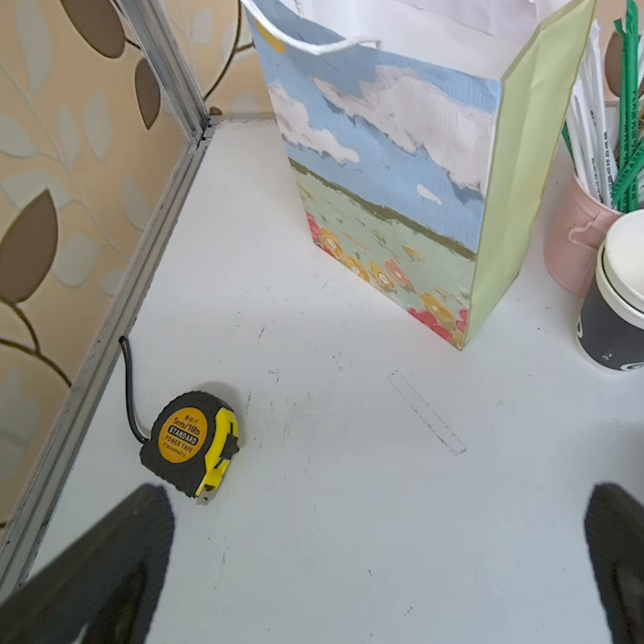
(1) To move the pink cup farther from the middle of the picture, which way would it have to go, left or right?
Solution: Right.
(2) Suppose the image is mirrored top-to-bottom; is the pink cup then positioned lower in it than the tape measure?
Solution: Yes.
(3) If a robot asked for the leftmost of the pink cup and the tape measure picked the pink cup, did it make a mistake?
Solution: Yes.
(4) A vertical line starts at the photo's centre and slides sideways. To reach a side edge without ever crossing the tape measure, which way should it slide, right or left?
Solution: Right.
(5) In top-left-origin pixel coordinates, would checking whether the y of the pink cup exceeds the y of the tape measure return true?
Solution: No.
